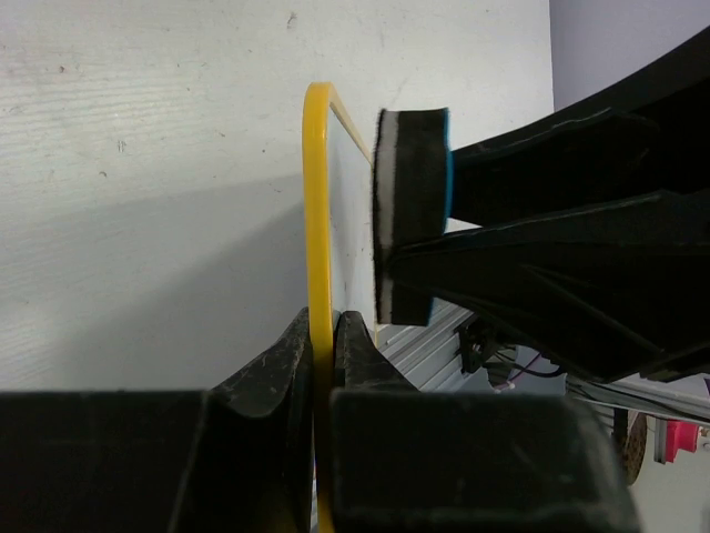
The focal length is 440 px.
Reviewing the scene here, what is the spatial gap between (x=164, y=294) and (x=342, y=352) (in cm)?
20.7

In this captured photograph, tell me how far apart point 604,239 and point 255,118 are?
0.862 ft

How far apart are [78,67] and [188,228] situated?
10.5 centimetres

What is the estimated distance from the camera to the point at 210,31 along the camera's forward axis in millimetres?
280

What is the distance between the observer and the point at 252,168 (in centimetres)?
31.2

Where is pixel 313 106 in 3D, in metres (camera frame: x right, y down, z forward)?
(-0.008, -0.040, 0.106)

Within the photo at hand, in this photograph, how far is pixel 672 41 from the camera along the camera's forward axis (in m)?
0.594

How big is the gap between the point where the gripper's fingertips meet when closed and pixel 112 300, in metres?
0.169

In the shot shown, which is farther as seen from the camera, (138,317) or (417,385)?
(417,385)

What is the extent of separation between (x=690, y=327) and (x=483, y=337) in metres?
0.467

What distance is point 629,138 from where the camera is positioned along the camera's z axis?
12.1 centimetres

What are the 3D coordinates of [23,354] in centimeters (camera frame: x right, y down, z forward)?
(-16.9, 4.4, 22.6)

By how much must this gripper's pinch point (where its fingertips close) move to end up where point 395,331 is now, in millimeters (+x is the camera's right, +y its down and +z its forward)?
(56, 46, 299)

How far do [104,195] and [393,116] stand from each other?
0.197 metres

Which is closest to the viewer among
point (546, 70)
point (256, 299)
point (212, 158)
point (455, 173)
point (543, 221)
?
point (543, 221)

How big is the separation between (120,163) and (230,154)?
7.2 centimetres

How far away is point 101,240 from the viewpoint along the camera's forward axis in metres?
0.247

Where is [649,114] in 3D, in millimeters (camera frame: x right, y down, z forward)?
(82, -42, 117)

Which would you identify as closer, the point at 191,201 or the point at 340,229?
the point at 340,229

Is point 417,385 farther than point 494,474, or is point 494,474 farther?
point 417,385

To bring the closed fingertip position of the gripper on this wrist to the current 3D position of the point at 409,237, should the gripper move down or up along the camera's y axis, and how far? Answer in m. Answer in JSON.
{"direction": "up", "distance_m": 0.026}

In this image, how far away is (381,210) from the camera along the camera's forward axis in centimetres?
11.4

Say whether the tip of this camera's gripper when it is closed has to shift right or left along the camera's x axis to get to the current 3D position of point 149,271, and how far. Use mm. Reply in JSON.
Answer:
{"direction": "left", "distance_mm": 116}

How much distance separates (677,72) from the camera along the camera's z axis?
0.375 ft

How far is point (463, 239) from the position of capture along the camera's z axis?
11.6 centimetres

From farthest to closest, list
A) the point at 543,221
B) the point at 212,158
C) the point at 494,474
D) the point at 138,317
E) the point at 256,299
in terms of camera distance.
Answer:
the point at 256,299
the point at 212,158
the point at 138,317
the point at 543,221
the point at 494,474

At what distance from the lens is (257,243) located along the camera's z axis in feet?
1.051
